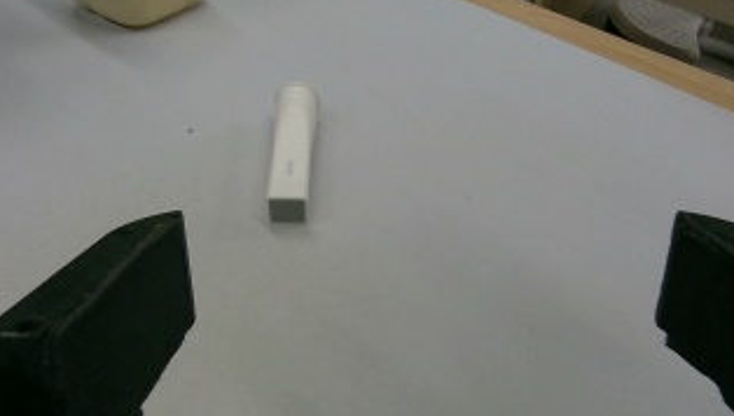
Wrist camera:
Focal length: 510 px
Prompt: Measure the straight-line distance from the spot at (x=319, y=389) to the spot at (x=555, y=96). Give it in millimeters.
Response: About 259 mm

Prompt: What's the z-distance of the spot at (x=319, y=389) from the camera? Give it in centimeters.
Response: About 19.5 cm

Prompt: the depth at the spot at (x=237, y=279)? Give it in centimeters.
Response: About 22.7 cm

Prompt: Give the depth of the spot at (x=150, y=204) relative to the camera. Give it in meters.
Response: About 0.254 m

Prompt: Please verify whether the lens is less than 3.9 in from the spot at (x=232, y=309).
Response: No

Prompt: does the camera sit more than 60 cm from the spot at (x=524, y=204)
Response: No

